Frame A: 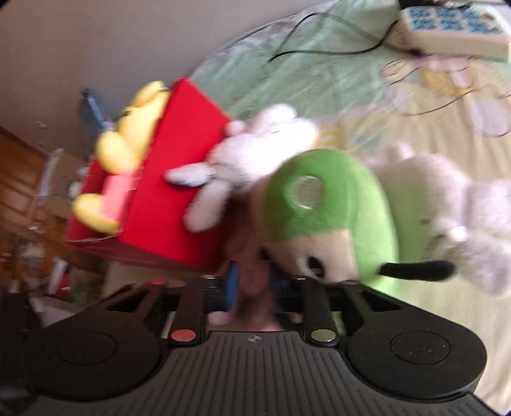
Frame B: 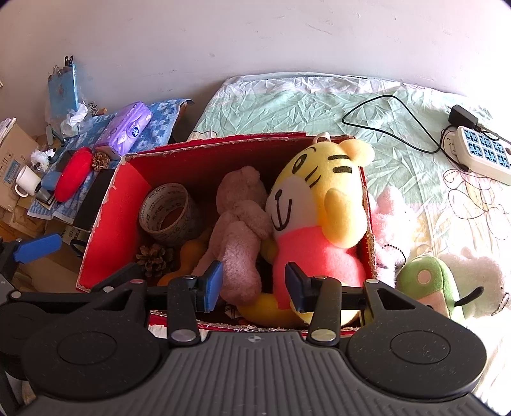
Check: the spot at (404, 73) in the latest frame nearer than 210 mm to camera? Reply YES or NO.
NO.
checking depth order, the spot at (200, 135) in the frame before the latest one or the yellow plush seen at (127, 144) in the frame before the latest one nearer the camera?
The yellow plush seen at (127, 144) in the frame before the latest one.
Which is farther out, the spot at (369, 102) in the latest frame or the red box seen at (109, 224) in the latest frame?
The spot at (369, 102) in the latest frame.
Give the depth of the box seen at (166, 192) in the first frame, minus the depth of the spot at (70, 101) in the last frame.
-405 mm.
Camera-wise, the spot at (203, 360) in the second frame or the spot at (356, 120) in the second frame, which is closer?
The spot at (203, 360) in the second frame.
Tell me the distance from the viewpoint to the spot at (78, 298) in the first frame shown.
1494 mm.
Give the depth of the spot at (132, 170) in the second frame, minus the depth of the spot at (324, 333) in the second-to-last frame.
242 mm.
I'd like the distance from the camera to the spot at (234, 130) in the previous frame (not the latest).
259 mm.
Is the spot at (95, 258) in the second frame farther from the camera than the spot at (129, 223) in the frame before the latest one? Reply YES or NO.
YES.
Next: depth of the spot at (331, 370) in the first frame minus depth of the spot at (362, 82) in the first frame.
-199 mm.
